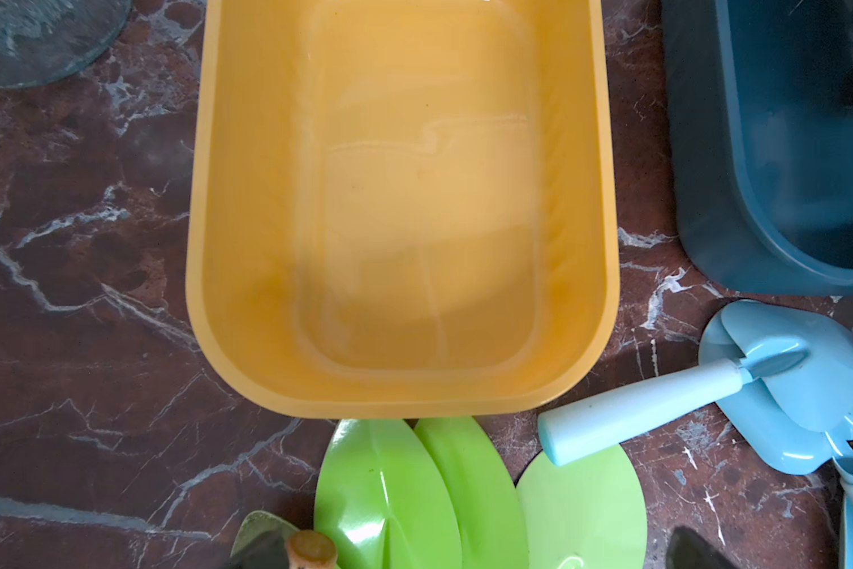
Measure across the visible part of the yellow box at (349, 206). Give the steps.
True span ≈ 16.7 cm
Edges: (191, 206), (614, 206)
Apparent span = 614 - 191 = 423 px
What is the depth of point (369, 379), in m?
0.196
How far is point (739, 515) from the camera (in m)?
0.210
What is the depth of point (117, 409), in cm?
19.2
